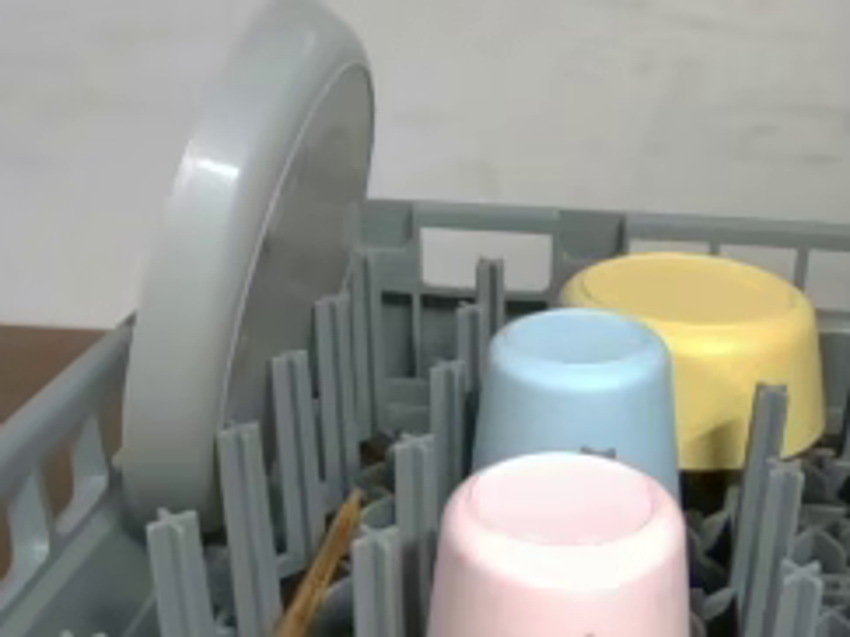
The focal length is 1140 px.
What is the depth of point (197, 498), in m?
0.330
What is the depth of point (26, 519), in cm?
32.0
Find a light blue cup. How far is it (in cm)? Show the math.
Position in the image: (575, 397)
Edge pixels: (485, 382), (672, 405)
Size in the image = √((672 - 485)² + (405 - 382)²) = 188 px
True size ≈ 5.7 cm
Depth = focal length · true size / size in the image = 1140 · 5.7 / 188 = 34.6 cm
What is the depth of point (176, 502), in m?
0.327
